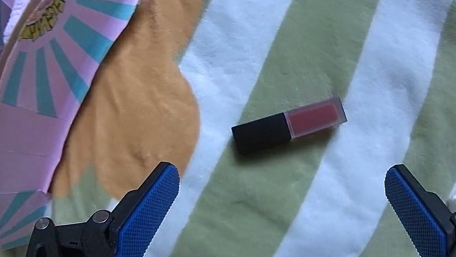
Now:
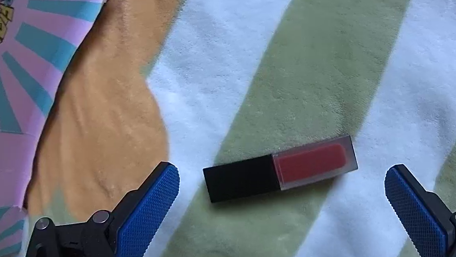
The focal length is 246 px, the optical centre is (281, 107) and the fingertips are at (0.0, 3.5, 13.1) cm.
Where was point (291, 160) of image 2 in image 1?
[298, 116]
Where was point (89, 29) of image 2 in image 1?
[124, 26]
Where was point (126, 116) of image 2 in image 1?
[162, 94]
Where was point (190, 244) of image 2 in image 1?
[218, 198]
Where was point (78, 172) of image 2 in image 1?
[113, 147]
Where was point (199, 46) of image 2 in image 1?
[221, 39]
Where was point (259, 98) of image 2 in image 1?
[270, 75]
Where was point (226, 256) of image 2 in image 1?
[248, 206]
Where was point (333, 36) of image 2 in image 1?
[322, 29]
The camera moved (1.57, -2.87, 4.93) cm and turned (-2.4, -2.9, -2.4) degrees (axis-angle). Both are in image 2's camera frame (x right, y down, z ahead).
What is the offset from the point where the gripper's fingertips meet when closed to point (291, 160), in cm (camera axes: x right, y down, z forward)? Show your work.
Same point in image 1: (298, 116)
Lens distortion: small
Corrected for the turn = (298, 116) rotated by (2.4, 2.9, 2.4) degrees = (310, 107)
Disparity in y = 107 - 160 = -53 px
Pixels from centre = 107 - 107 = 0 px
Depth = (focal length * move down - pixels from centre * move ahead) / disparity = (246 * (-2.87) - 0 * 4.93) / (-53) = (-706.02 - 0) / (-53) = -706.02 / (-53) = 13.3 cm
Right of the camera = (x - centre x) * depth / focal length = (291 - 281) * 13.3 / 246 = 0.5 cm
Down from the camera = (y - centre y) * depth / focal length = (160 - 107) * 13.3 / 246 = 2.9 cm
From the fingertips = (right, down, depth) - fingertips = (0.5, 2.9, 13.3) - (0.0, 3.5, 13.1) = (0.5, -0.6, 0.2) cm
If I closed now, would that point be between the fingertips? yes
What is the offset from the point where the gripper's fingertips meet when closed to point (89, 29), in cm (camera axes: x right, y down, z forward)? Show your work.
Same point in image 1: (124, 26)
Lens distortion: too large to triangulate
Estimated depth ≈ 15.2 cm
Right of the camera ≈ -16.2 cm
Down from the camera ≈ -6.5 cm
From the fingertips = (right, down, depth) - fingertips = (-16.2, -6.5, 15.2) - (0.0, 3.5, 13.1) = (-16.2, -10.0, 2.1) cm
If I closed now, would that point be between the fingertips? no
